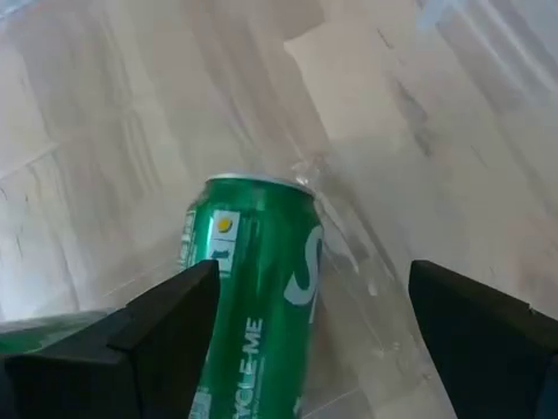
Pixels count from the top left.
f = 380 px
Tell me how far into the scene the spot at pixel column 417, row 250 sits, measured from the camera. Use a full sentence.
From the lens, the spot at pixel column 417, row 250 is about 18.4 cm away.

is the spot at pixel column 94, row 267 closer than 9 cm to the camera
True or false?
False.

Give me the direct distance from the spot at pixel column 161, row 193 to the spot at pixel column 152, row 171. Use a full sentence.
The distance of the spot at pixel column 161, row 193 from the spot at pixel column 152, row 171 is about 1.3 cm.

